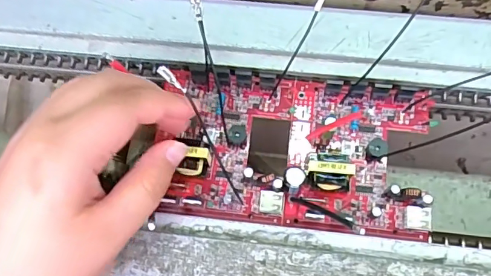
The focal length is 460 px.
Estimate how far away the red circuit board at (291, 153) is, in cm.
27.5
